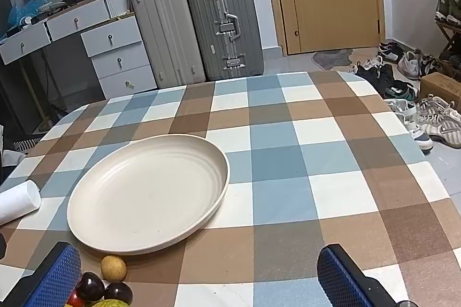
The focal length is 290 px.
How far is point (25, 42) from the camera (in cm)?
144.0
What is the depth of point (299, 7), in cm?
179.4
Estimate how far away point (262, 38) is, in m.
1.96
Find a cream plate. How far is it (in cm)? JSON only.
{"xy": [150, 193], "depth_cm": 34.7}
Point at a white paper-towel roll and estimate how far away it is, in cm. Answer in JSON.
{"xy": [19, 199], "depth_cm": 35.3}
